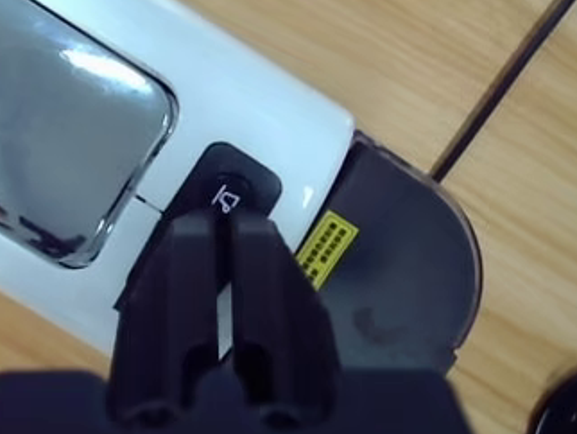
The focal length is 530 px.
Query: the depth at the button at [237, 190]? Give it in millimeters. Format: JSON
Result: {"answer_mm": 128}
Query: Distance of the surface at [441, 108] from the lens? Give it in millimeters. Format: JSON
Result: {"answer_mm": 352}
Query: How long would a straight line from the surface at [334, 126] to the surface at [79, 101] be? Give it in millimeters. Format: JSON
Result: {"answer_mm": 63}
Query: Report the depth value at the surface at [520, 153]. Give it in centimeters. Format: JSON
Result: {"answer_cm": 35.9}
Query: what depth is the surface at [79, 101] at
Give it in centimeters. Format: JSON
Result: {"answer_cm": 12.3}
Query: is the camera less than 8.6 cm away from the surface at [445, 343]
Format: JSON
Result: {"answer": false}
